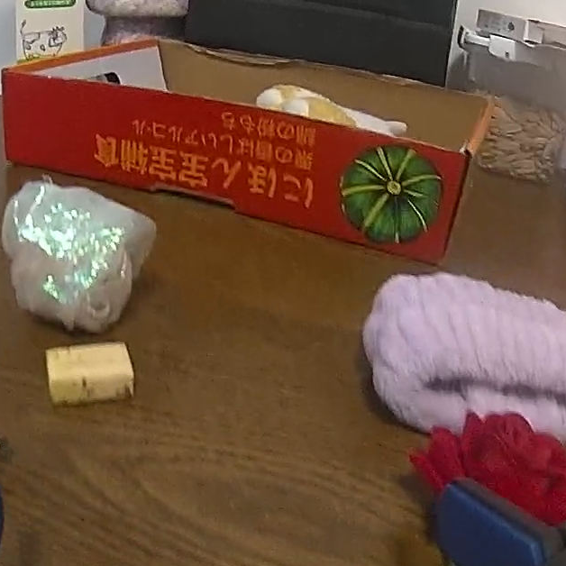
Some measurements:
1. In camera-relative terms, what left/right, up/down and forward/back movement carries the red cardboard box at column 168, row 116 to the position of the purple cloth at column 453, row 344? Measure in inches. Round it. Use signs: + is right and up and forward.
5, -5, -7
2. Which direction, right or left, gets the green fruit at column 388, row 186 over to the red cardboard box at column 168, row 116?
left
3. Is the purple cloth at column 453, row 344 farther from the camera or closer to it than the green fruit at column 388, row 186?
closer
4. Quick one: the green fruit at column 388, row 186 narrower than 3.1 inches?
Yes
